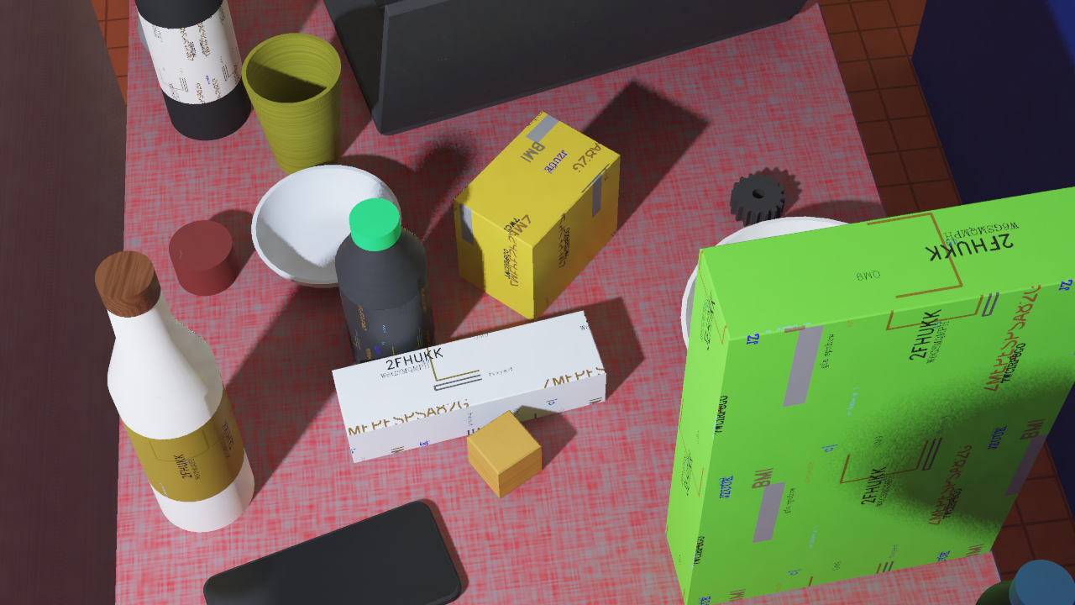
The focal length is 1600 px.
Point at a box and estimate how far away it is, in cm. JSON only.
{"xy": [537, 215], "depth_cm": 101.9}
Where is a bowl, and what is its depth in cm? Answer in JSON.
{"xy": [312, 220], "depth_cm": 112.1}
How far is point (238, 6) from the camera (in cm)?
124.6
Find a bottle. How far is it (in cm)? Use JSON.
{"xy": [172, 402], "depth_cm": 87.2}
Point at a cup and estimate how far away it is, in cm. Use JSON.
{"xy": [296, 81], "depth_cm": 113.7}
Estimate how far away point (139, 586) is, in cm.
96.9
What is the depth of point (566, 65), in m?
1.16
